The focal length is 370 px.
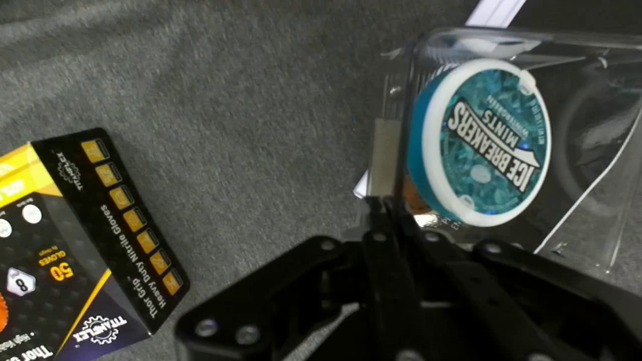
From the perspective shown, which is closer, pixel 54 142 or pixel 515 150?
pixel 515 150

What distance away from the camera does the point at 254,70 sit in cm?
23.6

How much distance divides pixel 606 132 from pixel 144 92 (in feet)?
0.966

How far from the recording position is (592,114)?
22.3 centimetres

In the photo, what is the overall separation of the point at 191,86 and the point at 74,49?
0.078 meters

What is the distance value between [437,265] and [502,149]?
0.082m

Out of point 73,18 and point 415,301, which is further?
point 73,18

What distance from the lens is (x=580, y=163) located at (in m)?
0.235

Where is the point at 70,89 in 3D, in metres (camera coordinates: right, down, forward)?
(-0.168, -0.062, 0.247)

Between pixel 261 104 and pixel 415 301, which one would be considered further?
pixel 261 104

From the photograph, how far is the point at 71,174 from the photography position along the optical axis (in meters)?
0.217

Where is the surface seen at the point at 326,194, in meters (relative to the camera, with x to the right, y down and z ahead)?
(0.004, 0.008, 0.256)

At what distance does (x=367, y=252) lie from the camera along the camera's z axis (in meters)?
0.114

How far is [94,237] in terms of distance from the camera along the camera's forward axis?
0.215m

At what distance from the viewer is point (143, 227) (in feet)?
0.843

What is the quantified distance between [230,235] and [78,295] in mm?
97

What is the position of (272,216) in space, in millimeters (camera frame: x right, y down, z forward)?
(-35, 25, 264)

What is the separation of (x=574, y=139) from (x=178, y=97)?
254 mm

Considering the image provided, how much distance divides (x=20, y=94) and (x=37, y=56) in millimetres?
30

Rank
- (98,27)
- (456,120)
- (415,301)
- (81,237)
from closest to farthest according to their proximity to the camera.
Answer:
(415,301), (456,120), (81,237), (98,27)

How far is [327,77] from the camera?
0.235 m

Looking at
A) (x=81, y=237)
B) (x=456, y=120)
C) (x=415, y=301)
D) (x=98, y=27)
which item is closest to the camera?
(x=415, y=301)

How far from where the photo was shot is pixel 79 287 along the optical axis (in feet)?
0.719
